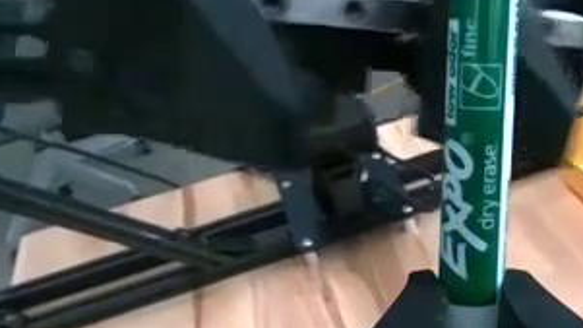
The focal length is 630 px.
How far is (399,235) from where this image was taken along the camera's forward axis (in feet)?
2.098

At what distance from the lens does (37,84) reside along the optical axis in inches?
6.42

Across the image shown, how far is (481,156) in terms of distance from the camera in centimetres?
8.9

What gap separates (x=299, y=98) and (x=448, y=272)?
0.035m

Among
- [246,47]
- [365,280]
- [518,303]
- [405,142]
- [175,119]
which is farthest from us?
[405,142]

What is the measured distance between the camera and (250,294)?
0.628 metres

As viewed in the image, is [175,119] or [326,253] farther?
[326,253]

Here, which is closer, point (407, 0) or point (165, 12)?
point (165, 12)

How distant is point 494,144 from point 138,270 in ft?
2.077

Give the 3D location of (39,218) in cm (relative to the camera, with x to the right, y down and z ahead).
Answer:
(-21.2, 4.8, 58.8)

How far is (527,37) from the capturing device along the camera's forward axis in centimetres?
11.6

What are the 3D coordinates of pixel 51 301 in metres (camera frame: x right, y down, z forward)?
(-0.237, 0.139, 0.681)

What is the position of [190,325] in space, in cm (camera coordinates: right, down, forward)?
(-9.2, 15.3, 61.6)

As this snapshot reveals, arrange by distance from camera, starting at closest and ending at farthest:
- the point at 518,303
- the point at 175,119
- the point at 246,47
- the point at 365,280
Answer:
the point at 518,303
the point at 246,47
the point at 175,119
the point at 365,280

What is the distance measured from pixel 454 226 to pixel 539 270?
510 millimetres

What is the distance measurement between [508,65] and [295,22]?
0.291ft

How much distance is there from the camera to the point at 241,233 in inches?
27.17

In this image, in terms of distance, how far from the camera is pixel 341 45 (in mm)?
179

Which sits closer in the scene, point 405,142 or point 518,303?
point 518,303

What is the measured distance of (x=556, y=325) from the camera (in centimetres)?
7.6

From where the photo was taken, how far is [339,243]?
65.5 cm

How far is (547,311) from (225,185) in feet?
2.373

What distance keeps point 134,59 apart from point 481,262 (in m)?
0.086
